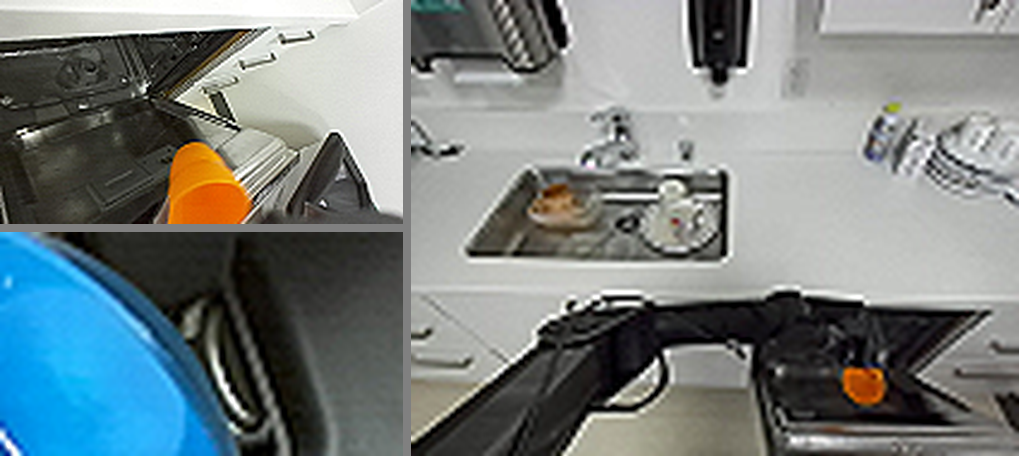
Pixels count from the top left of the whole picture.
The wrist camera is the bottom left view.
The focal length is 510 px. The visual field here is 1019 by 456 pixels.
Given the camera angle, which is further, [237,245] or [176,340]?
[237,245]

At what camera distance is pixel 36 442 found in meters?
0.193

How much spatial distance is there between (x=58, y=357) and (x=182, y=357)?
0.269ft

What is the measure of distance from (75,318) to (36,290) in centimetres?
1.6

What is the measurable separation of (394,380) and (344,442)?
0.065 m

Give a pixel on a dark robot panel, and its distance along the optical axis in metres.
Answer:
(366,268), 0.421 metres

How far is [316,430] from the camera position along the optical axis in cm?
43.5

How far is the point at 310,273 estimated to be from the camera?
1.432 ft

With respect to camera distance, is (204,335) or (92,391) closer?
(92,391)

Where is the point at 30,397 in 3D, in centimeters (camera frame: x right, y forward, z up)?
(-6.5, 18.7, -2.0)

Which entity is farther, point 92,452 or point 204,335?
point 204,335

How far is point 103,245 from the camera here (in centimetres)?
59.6

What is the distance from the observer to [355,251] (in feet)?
1.391

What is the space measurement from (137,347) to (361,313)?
296mm

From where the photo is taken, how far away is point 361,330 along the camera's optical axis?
42.3 cm

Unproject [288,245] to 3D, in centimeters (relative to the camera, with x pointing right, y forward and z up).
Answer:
(7.4, 44.3, 8.4)

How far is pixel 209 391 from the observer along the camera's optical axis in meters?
0.114

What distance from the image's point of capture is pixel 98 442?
184 millimetres
